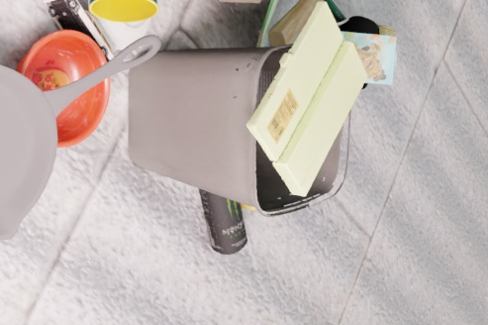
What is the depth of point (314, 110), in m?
1.020
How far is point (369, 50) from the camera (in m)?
1.336
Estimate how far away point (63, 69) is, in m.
0.984
